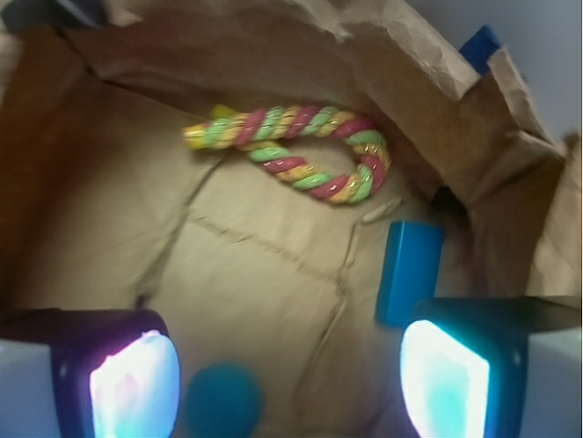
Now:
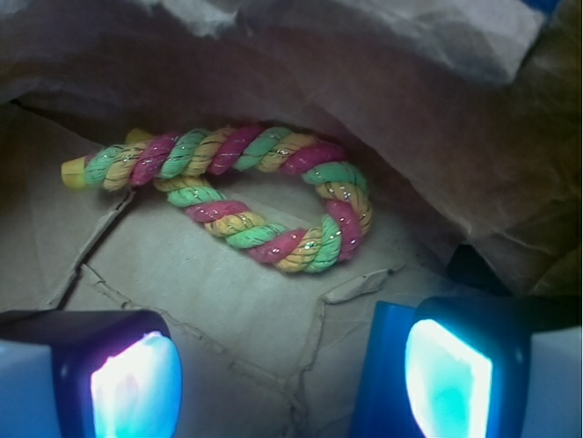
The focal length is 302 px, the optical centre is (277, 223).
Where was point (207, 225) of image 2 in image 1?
[280, 174]
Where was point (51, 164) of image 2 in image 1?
[144, 131]
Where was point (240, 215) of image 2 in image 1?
[305, 166]
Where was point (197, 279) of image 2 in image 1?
[273, 212]
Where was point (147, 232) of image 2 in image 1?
[233, 181]
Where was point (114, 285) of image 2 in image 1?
[213, 219]
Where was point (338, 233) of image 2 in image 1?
[371, 176]
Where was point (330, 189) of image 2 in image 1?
[365, 148]
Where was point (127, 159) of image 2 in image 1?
[236, 126]
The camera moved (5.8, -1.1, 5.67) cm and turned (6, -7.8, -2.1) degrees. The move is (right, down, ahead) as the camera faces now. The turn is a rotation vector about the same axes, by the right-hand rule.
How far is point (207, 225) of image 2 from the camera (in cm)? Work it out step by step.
Same point in image 1: (280, 174)
Lens distortion: small
With the camera's turn undone = (280, 174) rotated by (-6, 7.8, 2.1) degrees = (322, 207)
Disparity in x = 322 - 207 = 115 px
Pixels from centre = 322 - 277 = 45 px
Depth = (focal length × move right - pixels from centre × move ahead) / disparity = (302 × 5.8 - 45 × 5.67) / 115 = (1751.6 - 255.15) / 115 = 1496.45 / 115 = 13.0 cm
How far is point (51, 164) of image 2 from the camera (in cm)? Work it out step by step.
Same point in image 1: (144, 131)
Lens distortion: too large to triangulate
Depth ≈ 14.3 cm
